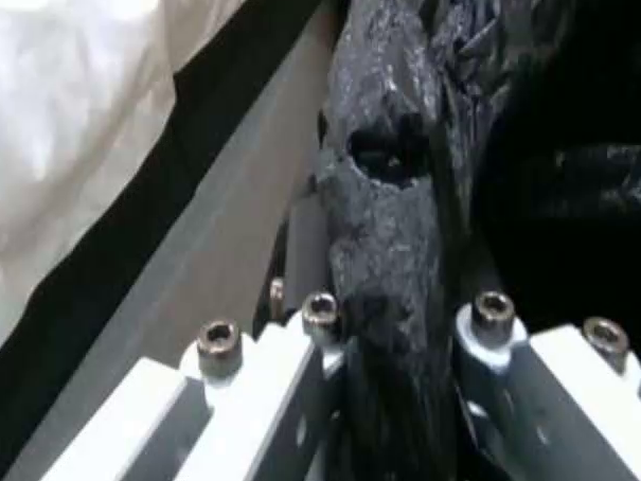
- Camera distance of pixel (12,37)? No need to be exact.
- ~37 centimeters
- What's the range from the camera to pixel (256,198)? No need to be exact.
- ~74 centimeters
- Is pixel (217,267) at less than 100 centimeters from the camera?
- Yep
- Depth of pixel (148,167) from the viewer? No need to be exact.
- ~55 centimeters
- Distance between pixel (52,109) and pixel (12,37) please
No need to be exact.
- ~5 centimeters
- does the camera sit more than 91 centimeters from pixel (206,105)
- Nope
